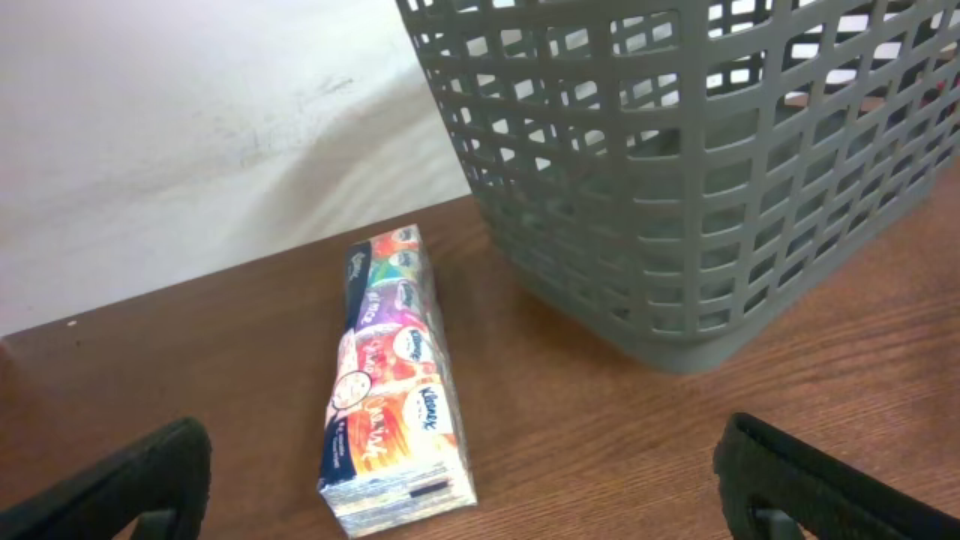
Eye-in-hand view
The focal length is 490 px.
(1) Along the approach direction, how far is the long colourful tissue pack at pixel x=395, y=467 past the fingertips (centimeters)? Answer in a sentence.
Solution: The forward offset of the long colourful tissue pack from the gripper's fingertips along the gripper's axis is 10.5 centimetres.
(2) Sideways distance, fingertips to the long colourful tissue pack (centimeters)? Answer in a sentence.
Solution: The TCP must translate sideways to align with the long colourful tissue pack, by 4.3 centimetres left.
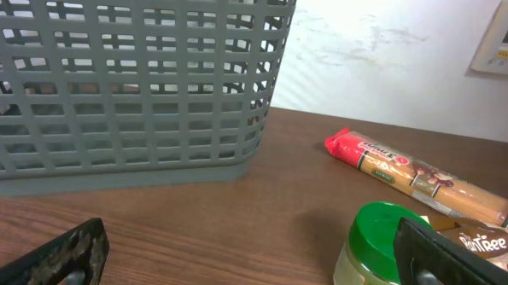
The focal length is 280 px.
(3) Along the approach direction, how far is the green-lidded jar past the fingertips (centimeters)? Answer in a sentence.
Solution: The forward offset of the green-lidded jar from the gripper's fingertips along the gripper's axis is 7.9 centimetres.
(4) Sideways distance, fingertips to the green-lidded jar (centimeters)? Answer in a sentence.
Solution: The TCP must translate sideways to align with the green-lidded jar, by 8.8 centimetres right.
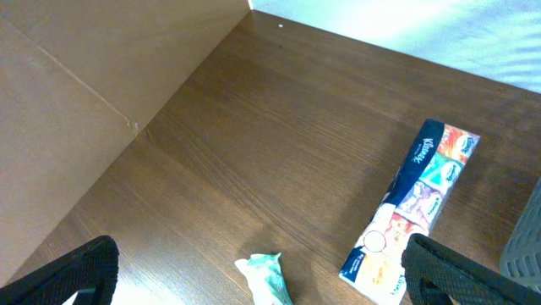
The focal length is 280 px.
(5) Along the approach direction, how far is the wrapper at pixel x=444, y=145 past the fingertips (centimeters)? Answer in a sentence.
Solution: The forward offset of the wrapper at pixel x=444, y=145 from the gripper's fingertips along the gripper's axis is 28.0 centimetres.
(6) Sideways distance, fingertips to the mint green packet at pixel x=259, y=268 (centimeters)? Answer in a sentence.
Solution: The TCP must translate sideways to align with the mint green packet at pixel x=259, y=268, by 1.5 centimetres left.
